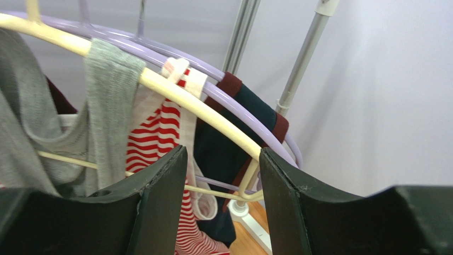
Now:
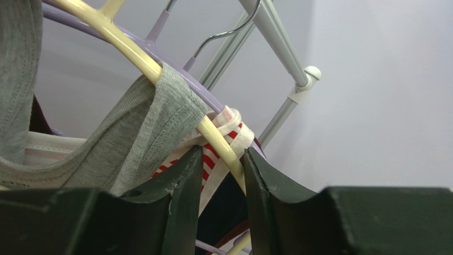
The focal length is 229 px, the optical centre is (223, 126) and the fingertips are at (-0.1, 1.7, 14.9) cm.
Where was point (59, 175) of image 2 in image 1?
[74, 141]
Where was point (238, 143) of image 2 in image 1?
[190, 90]
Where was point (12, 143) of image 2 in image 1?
[50, 127]
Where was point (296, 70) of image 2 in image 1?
out of view
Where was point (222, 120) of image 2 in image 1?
[166, 73]
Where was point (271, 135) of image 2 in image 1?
[306, 60]
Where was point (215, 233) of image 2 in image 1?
[227, 170]
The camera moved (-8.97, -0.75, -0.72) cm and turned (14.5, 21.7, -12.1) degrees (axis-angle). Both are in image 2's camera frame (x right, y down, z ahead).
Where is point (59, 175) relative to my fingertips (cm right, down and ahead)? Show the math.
In image 1: (74, 141)
Lens distortion: small
With the camera's turn undone = (74, 141) rotated by (-14.5, -21.7, 12.1) degrees = (-120, 162)
Parallax in x = -120 - 59 = -179 px
Pixels from centre = -120 - 223 = -343 px
Depth = (focal length × move right - pixels from centre × move ahead) / parallax = (229 × (-8.97) - (-343) × (-0.72)) / (-179) = (-2054.13 - 246.96) / (-179) = -2301.09 / (-179) = 12.9 cm
Right of the camera = (x - centre x) × depth / focal length = (59 - 223) × 12.9 / 229 = -9.2 cm
Down from the camera = (y - centre y) × depth / focal length = (175 - 126) × 12.9 / 229 = 2.8 cm
Offset = (right, down, depth) - fingertips = (-9.2, 2.8, 12.9) - (-0.1, 1.7, 14.9) = (-9.1, 1.1, -2.0) cm
Between the fingers? no
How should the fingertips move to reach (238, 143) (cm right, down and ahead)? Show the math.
In image 1: (190, 90)
Lens distortion: small
With the camera's turn undone = (190, 90) rotated by (-14.5, -21.7, 12.1) degrees = (96, 131)
Parallax in x = 96 - 238 = -142 px
Pixels from centre = 96 - 223 = -127 px
Depth = (focal length × move right - pixels from centre × move ahead) / parallax = (229 × (-8.97) - (-127) × (-0.72)) / (-142) = (-2054.13 - 91.44) / (-142) = -2145.57 / (-142) = 15.1 cm
Right of the camera = (x - centre x) × depth / focal length = (238 - 223) × 15.1 / 229 = 1.0 cm
Down from the camera = (y - centre y) × depth / focal length = (143 - 126) × 15.1 / 229 = 1.1 cm
Offset = (right, down, depth) - fingertips = (1.0, 1.1, 15.1) - (-0.1, 1.7, 14.9) = (1.1, -0.6, 0.2) cm
Between the fingers? maybe
